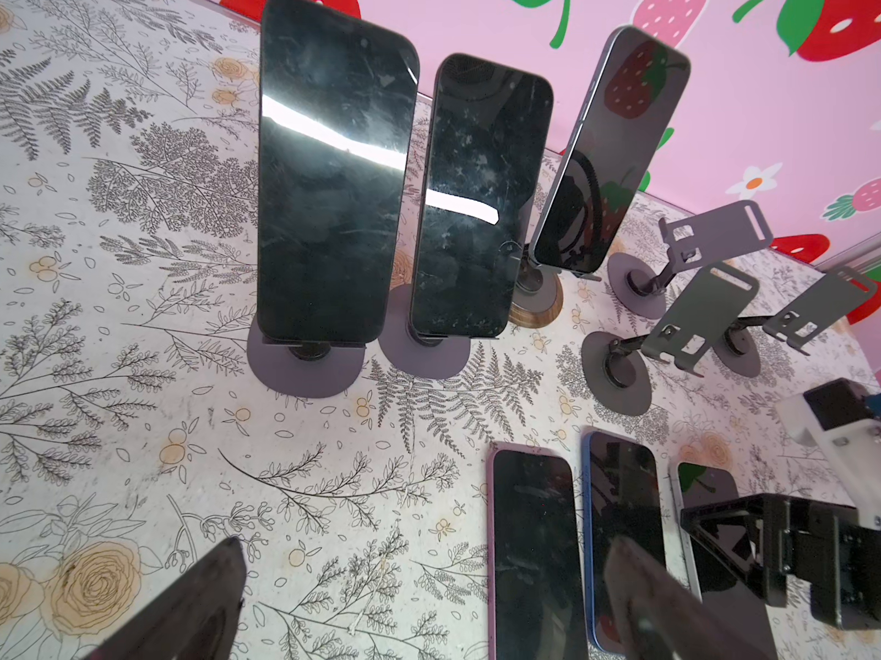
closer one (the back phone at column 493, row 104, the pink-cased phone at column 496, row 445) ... The back phone
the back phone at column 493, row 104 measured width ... 0.07m
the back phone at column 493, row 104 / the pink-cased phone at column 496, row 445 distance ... 0.22m
